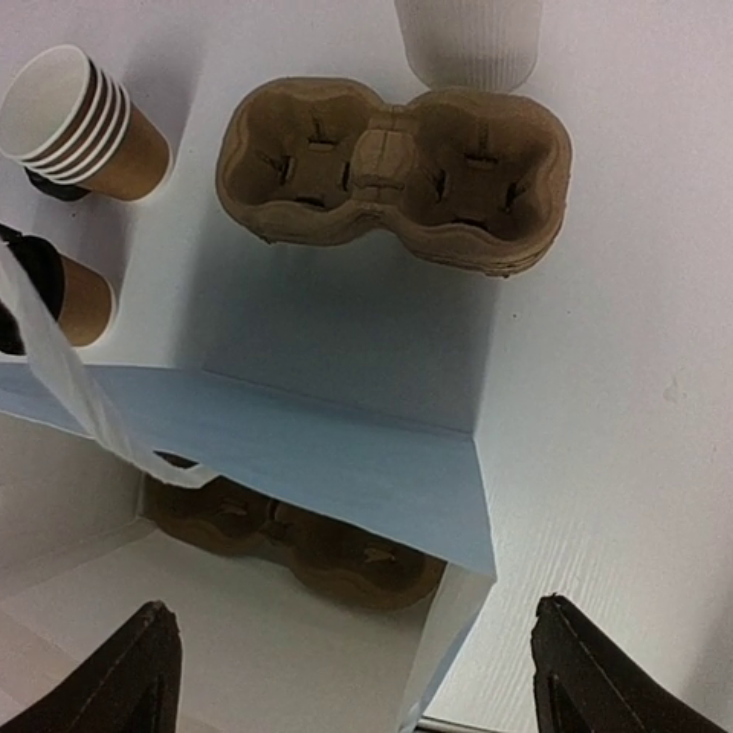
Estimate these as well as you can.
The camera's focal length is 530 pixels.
**If the white ribbed cup at pixel (469, 38) were slid to the pulp carrier at pixel (293, 542), which way would it move in the image, down or up?**
down

**What horizontal direction, left or right, takes the pulp carrier at pixel (293, 542) to the white ribbed cup at pixel (469, 38) in this picture?**
right

